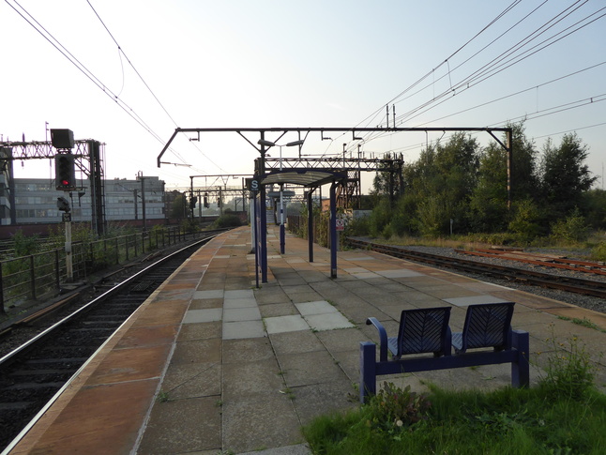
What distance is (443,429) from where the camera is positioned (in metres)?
3.27

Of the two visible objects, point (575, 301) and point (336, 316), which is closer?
point (336, 316)

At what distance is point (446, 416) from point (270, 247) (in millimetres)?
20819

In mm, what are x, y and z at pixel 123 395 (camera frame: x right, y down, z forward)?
(-1974, 1845, 4371)

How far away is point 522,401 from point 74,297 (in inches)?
410

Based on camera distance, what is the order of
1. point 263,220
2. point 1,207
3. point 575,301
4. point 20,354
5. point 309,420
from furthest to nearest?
point 1,207, point 263,220, point 575,301, point 20,354, point 309,420

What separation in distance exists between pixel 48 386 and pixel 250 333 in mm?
2861

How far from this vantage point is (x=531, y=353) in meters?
5.24

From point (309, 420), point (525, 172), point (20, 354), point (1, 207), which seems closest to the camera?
point (309, 420)

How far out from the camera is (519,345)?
13.5ft

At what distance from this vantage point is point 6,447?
3.55 metres

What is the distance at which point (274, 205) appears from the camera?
57.2 m

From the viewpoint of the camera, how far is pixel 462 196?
110ft

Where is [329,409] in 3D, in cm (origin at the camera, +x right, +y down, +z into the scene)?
(26, 180, 393)

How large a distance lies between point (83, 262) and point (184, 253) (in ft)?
33.8

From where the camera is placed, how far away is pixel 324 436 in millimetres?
3373

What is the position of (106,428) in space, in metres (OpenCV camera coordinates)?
(-1.82, 1.86, 3.69)

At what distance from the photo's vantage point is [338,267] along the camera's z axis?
14.2 meters

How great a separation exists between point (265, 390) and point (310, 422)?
90 centimetres

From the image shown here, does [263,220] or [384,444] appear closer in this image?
[384,444]

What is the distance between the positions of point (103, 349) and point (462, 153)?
5128cm

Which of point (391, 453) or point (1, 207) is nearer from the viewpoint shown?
point (391, 453)

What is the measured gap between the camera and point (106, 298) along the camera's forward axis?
34.6ft
